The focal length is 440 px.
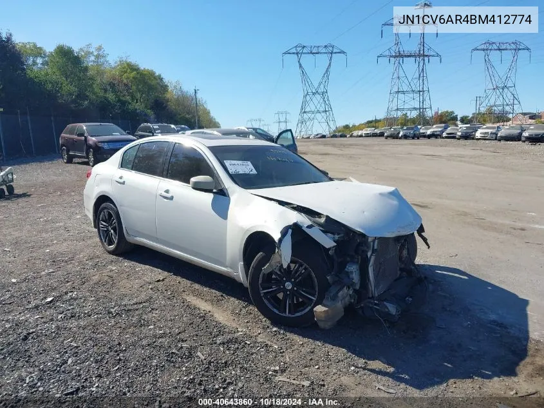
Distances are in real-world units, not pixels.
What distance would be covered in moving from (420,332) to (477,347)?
1.58 ft

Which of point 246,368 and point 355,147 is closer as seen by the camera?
point 246,368

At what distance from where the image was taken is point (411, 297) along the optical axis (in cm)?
438

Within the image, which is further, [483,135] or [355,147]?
[483,135]

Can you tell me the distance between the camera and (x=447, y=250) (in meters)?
6.59

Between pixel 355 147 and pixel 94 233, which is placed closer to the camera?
pixel 94 233

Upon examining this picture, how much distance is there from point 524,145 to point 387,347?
34.9 metres

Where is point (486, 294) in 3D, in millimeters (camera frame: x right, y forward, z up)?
(2402, 4977, -1010)

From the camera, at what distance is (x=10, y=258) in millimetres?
6047

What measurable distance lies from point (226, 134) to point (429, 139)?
43.5 metres

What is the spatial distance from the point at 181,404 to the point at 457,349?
7.67 feet

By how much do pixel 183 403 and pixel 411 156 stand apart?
24471 mm

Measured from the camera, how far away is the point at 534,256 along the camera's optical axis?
248 inches

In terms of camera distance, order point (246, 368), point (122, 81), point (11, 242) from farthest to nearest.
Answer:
point (122, 81) → point (11, 242) → point (246, 368)

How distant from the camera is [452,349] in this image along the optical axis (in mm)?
3799

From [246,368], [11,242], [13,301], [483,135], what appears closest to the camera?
[246,368]

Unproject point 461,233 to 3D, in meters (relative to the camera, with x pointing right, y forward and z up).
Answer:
(3.22, 7.54, -0.50)

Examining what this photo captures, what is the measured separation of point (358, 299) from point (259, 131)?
803 inches

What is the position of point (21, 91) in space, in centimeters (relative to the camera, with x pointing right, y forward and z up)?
(-1536, 2725, 691)

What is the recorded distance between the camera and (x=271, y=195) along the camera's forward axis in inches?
173

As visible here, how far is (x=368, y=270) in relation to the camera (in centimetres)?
395

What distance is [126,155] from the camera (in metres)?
6.16

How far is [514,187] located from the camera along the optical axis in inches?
504
